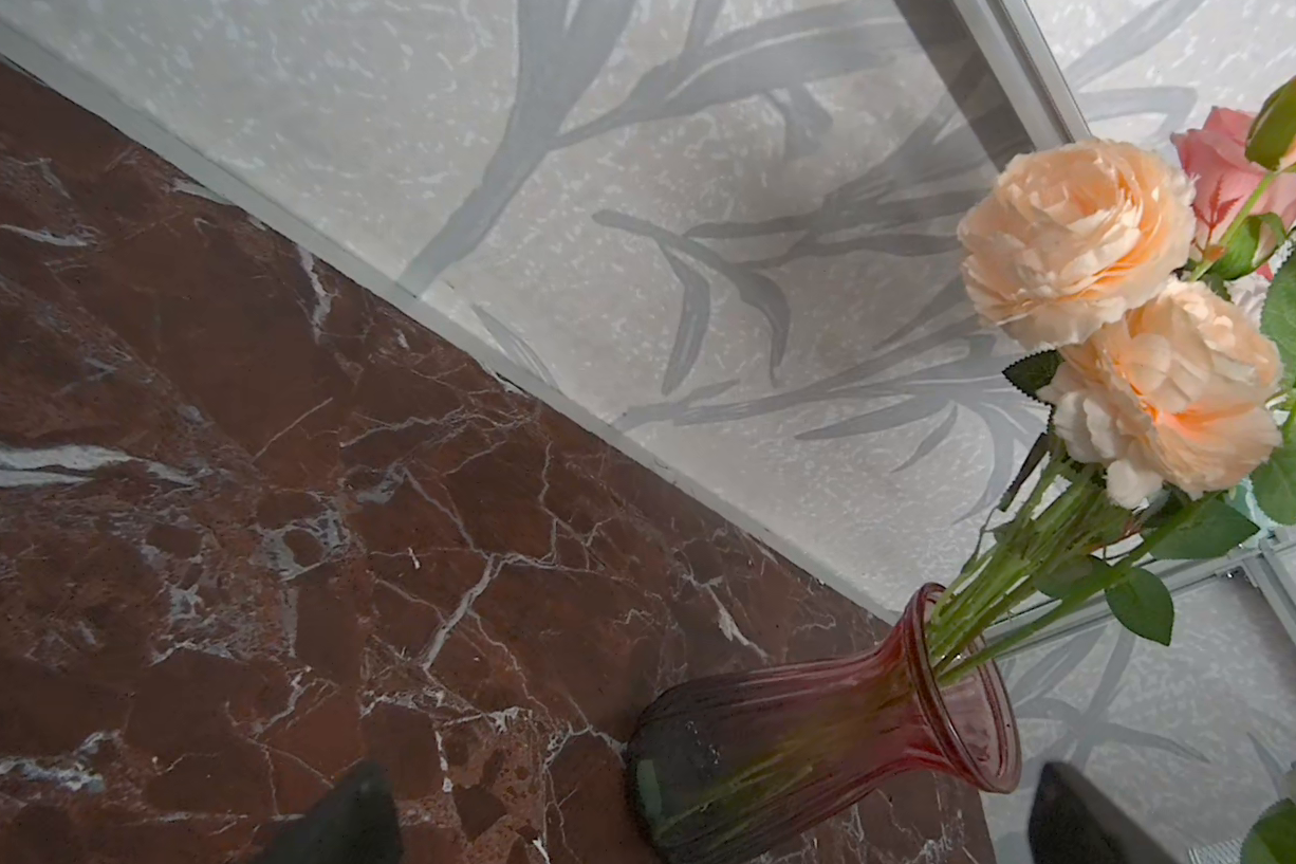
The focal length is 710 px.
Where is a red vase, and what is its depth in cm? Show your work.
Position in the image: (777, 755)
Edges: (628, 783), (1002, 679)
Span in pixels = √((1002 − 628)² + (783 − 679)²) = 388 px
True span ≈ 22.9 cm
Distance from the camera = focal length × true span / span in pixels = 710 × 22.9 / 388 = 41.9 cm
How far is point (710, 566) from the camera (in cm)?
61.6
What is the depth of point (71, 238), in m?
0.34
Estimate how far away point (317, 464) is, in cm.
38.4
